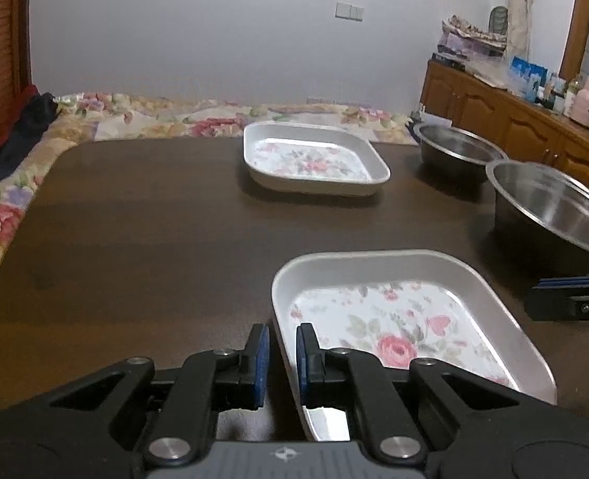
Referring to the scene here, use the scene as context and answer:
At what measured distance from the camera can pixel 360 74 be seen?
7.219 ft

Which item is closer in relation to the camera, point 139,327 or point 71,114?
point 139,327

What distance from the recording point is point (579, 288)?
18.0 centimetres

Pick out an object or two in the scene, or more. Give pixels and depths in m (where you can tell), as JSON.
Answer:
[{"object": "dark wooden table", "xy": [137, 236], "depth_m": 0.277}, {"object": "smaller steel bowl", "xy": [460, 149]}, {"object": "floral quilt", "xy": [178, 115], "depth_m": 1.288}, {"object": "large steel bowl", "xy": [556, 209], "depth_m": 0.371}, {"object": "cluttered sideboard", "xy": [546, 125], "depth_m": 1.375}]

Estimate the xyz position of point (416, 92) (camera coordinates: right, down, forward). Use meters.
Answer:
(0.798, -0.960, 2.331)

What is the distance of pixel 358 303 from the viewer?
0.766 ft

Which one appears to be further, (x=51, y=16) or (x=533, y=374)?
(x=51, y=16)

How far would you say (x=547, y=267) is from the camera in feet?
0.980

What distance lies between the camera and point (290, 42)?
2.004 metres

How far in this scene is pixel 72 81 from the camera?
179.9cm

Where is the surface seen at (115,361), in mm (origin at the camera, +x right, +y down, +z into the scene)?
(-94, 64, 183)

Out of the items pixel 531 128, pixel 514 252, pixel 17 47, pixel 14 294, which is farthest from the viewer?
pixel 531 128

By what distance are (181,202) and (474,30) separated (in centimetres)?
230.2

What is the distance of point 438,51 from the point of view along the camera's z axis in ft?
7.113

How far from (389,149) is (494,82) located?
1634mm

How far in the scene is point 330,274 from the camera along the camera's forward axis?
0.774 feet

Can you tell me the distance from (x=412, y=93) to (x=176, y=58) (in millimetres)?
1480

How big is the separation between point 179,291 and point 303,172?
0.680ft
